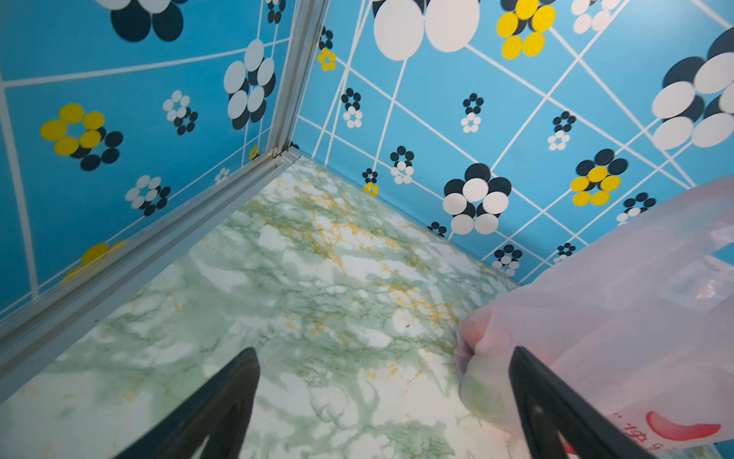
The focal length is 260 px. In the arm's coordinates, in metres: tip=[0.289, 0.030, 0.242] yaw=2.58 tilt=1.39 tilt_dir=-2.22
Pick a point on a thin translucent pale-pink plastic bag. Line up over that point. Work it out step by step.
Thin translucent pale-pink plastic bag: at (669, 376)
Going straight down, the gripper lands: below the picture
Gap right in the picture ~ 0.244 m
Gap up in the picture ~ 0.035 m
Picture right, in the arm's axes = (cos(yaw), sin(yaw)) = (cos(2.58), sin(2.58)) = (-0.846, 0.533)
Picture up, in the arm's axes = (-sin(yaw), cos(yaw)) = (-0.533, -0.846)
Move = gap right * picture right + gap up * picture up = 0.244 * (-0.846, 0.533) + 0.035 * (-0.533, -0.846) = (-0.225, 0.100) m
Goal = tip + move = (0.289, 0.030) + (-0.225, 0.100) = (0.064, 0.130) m
Distance to move = sqrt((-0.225)**2 + 0.100**2) = 0.246 m
Already lined up (within 0.02 m)? 0.246 >= 0.02, so no
